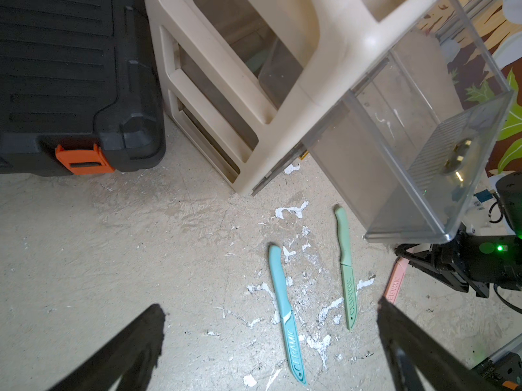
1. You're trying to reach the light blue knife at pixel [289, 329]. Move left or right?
Right
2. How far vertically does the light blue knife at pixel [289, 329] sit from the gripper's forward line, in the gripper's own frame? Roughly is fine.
Down 20 cm
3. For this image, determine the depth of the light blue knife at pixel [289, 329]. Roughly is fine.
29 cm
